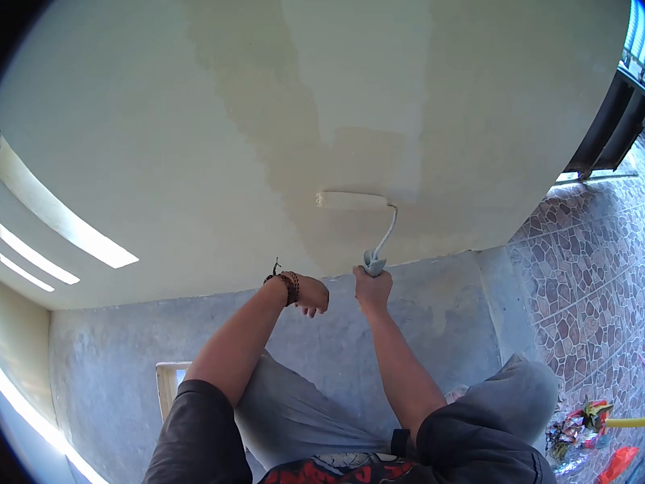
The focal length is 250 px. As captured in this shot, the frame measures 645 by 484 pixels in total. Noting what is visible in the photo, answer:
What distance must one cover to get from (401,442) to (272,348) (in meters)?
0.479

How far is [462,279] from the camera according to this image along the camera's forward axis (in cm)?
63.4

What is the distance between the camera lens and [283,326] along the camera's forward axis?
26.72 inches

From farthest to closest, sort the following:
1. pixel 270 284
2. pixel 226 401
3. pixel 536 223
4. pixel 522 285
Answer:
pixel 536 223, pixel 522 285, pixel 270 284, pixel 226 401

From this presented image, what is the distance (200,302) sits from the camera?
74.4 cm

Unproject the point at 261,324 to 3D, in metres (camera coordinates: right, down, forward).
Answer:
(-0.087, 0.114, 0.327)

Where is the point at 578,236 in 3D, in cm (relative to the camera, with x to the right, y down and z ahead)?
(104.0, -3.0, 60.0)

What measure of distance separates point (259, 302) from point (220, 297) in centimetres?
48.5

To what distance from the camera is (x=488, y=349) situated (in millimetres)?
521

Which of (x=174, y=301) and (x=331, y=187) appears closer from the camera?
(x=331, y=187)

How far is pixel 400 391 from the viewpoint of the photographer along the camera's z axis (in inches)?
12.87

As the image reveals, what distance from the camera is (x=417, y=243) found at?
0.576 meters

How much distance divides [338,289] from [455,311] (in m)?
0.338

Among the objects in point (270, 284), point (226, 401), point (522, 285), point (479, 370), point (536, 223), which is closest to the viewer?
point (226, 401)

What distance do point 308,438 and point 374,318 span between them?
0.778ft

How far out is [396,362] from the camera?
35.6 centimetres

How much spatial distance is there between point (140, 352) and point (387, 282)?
3.089 ft

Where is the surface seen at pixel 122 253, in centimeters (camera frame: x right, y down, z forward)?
(-51.4, 2.8, 48.1)

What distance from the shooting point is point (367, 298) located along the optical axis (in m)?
0.431

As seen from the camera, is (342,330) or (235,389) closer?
(235,389)

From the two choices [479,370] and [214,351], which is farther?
[479,370]

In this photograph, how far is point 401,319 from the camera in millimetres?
628

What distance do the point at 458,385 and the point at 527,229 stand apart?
62.5cm
